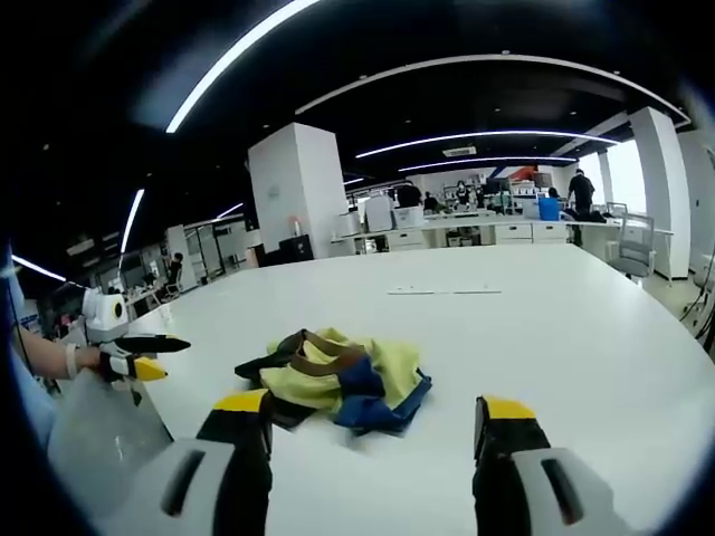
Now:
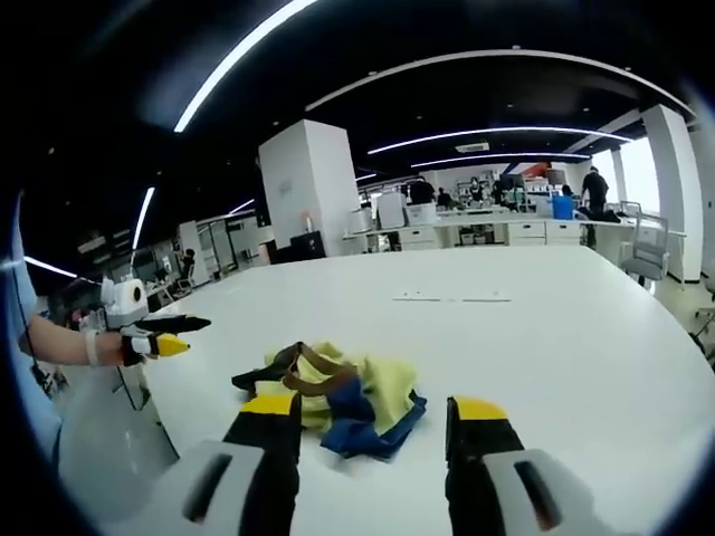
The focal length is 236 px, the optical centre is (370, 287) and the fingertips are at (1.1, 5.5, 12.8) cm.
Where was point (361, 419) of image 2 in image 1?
[372, 394]
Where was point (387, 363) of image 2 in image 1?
[391, 344]
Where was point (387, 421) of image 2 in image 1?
[396, 396]
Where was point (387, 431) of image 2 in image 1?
[398, 405]
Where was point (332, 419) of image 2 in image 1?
[342, 398]
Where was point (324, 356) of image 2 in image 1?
[330, 340]
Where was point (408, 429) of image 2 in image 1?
[416, 404]
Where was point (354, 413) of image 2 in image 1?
[365, 389]
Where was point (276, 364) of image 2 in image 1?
[280, 352]
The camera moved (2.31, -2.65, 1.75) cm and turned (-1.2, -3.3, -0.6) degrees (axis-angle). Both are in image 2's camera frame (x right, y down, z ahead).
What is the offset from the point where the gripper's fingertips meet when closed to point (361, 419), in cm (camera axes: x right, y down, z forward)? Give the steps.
Same point in image 1: (372, 394)
Lens distortion: too large to triangulate
Estimated depth ~ 21.9 cm
Right of the camera ~ -0.9 cm
Down from the camera ~ 13.8 cm
From the fingertips = (right, down, depth) - fingertips = (-0.9, 13.8, 21.9) - (1.1, 5.5, 12.8) = (-2.0, 8.3, 9.1) cm
Between the fingers? no
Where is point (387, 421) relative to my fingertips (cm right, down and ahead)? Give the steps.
Same point in image 1: (396, 396)
Lens distortion: too large to triangulate
Estimated depth ~ 22.6 cm
Right of the camera ~ 1.8 cm
Down from the camera ~ 14.6 cm
From the fingertips = (right, down, depth) - fingertips = (1.8, 14.6, 22.6) - (1.1, 5.5, 12.8) = (0.7, 9.1, 9.8) cm
Between the fingers? no
